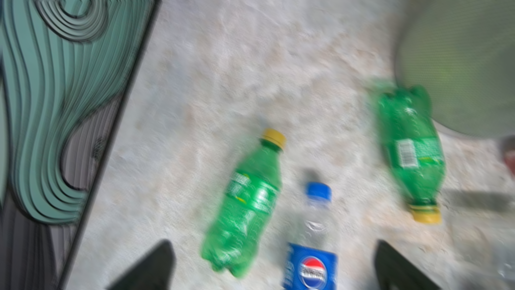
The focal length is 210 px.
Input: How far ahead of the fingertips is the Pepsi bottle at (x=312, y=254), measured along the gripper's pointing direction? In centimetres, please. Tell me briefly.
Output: 8.5 cm more.
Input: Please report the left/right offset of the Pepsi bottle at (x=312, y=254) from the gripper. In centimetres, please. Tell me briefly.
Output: From here, 4.5 cm to the right.
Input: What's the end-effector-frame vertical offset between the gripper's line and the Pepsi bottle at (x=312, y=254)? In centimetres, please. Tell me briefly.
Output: I'd say 12.7 cm down.
